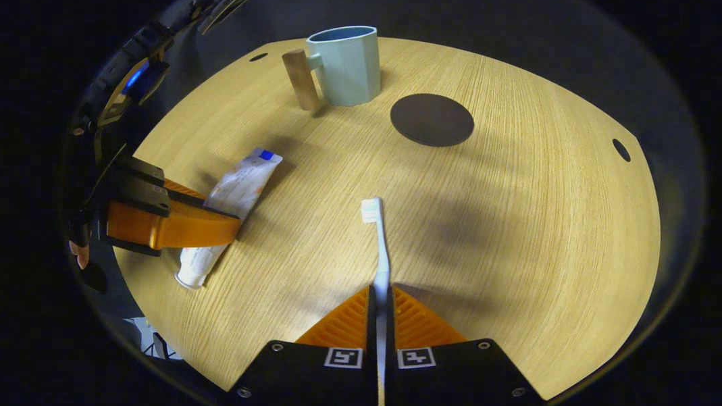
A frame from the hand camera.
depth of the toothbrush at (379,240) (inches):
6.5
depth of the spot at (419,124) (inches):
8.6
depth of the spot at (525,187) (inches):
6.6
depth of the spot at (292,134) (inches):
9.5
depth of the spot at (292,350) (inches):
2.6
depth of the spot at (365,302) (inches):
4.8
